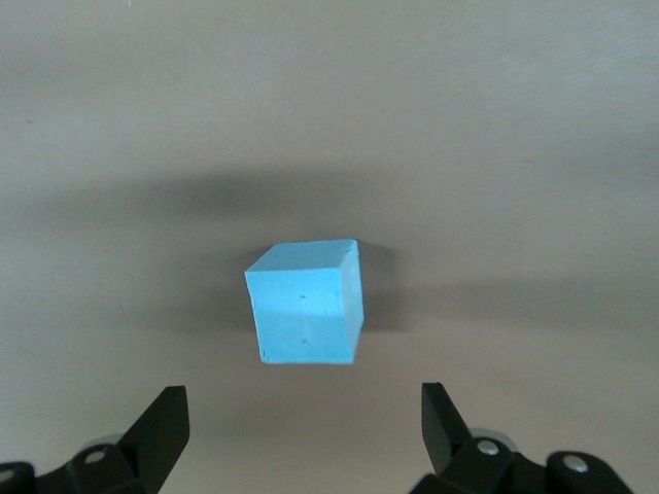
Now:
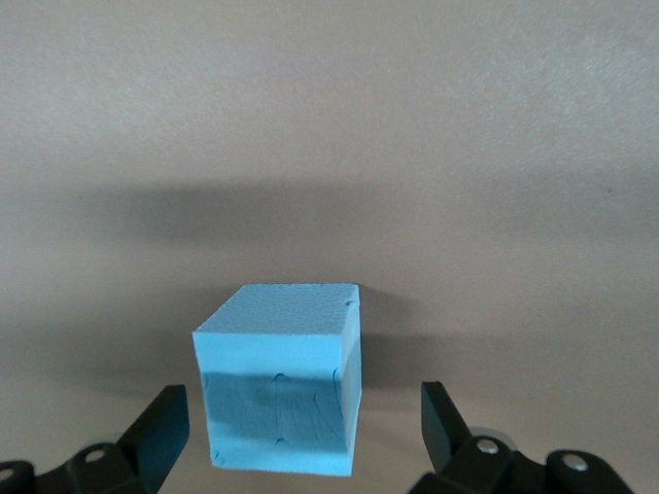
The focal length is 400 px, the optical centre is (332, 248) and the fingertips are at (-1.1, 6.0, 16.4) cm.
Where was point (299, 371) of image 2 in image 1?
[315, 293]
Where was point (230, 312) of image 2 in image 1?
[267, 260]
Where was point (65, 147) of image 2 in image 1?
[143, 152]
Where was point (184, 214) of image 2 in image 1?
[230, 196]
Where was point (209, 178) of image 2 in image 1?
[246, 169]
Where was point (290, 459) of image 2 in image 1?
[312, 354]
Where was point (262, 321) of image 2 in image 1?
[288, 264]
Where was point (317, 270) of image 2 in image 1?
[327, 231]
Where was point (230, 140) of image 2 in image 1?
[260, 141]
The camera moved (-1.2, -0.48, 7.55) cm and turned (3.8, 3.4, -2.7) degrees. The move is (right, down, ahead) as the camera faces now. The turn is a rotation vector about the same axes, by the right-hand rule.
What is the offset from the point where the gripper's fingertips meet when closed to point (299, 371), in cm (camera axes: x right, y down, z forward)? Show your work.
Match in image 1: (315, 293)
Lens distortion: small
Without the rotation = (315, 293) rotated by (-3.8, -3.4, 2.7) degrees = (288, 319)
Parallax in y = 319 - 371 = -52 px
Pixels from centre = 319 - 248 = 71 px
Depth = (focal length · move down - pixels from centre · move ahead) / parallax = (400 · (-0.48) - 71 · 7.55) / (-52) = (-192 - 536.05) / (-52) = -728.05 / (-52) = 14.0 cm
Right of the camera = (x - centre x) · depth / focal length = (299 - 332) · 14.0 / 400 = -1.2 cm
Down from the camera = (y - centre y) · depth / focal length = (371 - 248) · 14.0 / 400 = 4.3 cm
Offset = (right, down, depth) - fingertips = (-1.2, 4.3, 14.0) - (-1.1, 6.0, 16.4) = (-0.1, -1.7, -2.4) cm
Between the fingers? no
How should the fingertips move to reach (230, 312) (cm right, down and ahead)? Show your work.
Match in image 1: (267, 260)
Lens distortion: small
Without the rotation = (267, 260) rotated by (-3.8, -3.4, 2.7) degrees = (241, 283)
Parallax in y = 283 - 312 = -29 px
Pixels from centre = 283 - 248 = 35 px
Depth = (focal length · move down - pixels from centre · move ahead) / parallax = (400 · (-0.48) - 35 · 7.55) / (-29) = (-192 - 264.25) / (-29) = -456.25 / (-29) = 15.7 cm
Right of the camera = (x - centre x) · depth / focal length = (230 - 332) · 15.7 / 400 = -4.0 cm
Down from the camera = (y - centre y) · depth / focal length = (312 - 248) · 15.7 / 400 = 2.5 cm
Offset = (right, down, depth) - fingertips = (-4.0, 2.5, 15.7) - (-1.1, 6.0, 16.4) = (-2.9, -3.5, -0.7) cm
Between the fingers? no
